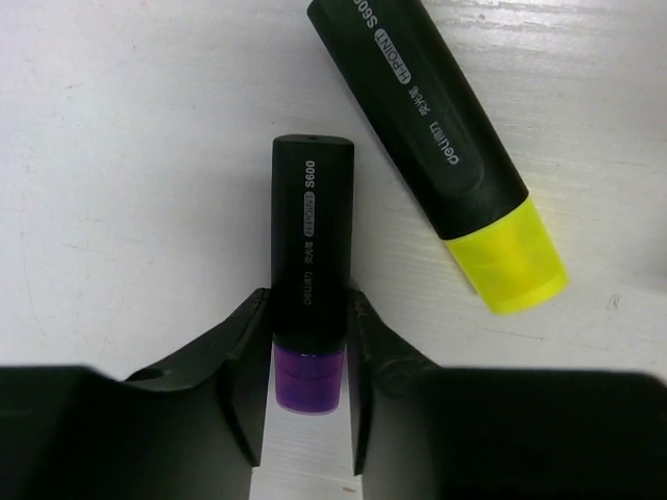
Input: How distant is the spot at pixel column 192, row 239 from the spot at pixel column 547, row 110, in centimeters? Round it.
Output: Somewhere around 12 centimeters.
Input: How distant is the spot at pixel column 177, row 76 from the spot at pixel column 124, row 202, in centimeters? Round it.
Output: Somewhere around 5 centimeters.
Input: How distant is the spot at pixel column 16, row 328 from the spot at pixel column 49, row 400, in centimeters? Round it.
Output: Somewhere around 19 centimeters.
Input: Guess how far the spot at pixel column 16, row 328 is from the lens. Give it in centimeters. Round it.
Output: 19 centimeters, roughly.
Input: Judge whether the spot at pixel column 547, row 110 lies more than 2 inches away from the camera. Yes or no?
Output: Yes.
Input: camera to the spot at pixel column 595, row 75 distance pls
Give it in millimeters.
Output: I'd say 106 millimeters.
